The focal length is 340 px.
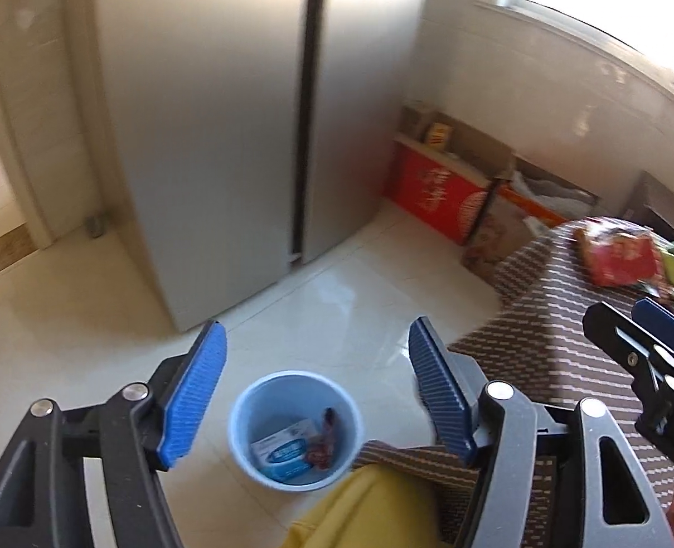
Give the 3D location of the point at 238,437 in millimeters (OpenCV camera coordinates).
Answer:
(-175, 306, 565)

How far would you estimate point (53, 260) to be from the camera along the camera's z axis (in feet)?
3.176

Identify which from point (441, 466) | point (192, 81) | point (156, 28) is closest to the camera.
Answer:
point (441, 466)

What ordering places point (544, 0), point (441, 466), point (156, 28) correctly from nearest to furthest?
point (441, 466) → point (156, 28) → point (544, 0)

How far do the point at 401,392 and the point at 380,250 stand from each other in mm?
544

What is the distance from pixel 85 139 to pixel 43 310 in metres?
0.619

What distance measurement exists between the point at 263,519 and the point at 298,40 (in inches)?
40.80

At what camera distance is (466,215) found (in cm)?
123.6

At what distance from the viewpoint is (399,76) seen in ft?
2.961

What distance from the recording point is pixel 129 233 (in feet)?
2.474

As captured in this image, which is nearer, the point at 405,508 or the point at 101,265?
the point at 405,508

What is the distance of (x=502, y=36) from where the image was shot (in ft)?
3.059

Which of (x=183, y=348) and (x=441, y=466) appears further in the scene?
(x=183, y=348)

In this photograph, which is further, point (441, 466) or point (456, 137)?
point (456, 137)

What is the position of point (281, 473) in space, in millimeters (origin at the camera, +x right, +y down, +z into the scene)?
(-117, 452, 676)

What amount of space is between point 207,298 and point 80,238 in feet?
2.272

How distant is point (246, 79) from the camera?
558 millimetres

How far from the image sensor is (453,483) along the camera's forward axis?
273 mm

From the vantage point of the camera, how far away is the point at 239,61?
52.0cm

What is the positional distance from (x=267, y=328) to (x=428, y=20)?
4.285ft

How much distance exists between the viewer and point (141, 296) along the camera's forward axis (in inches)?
37.75

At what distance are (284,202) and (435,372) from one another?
0.832 meters

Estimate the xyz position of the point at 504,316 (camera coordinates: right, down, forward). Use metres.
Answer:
(0.162, 0.044, 0.305)
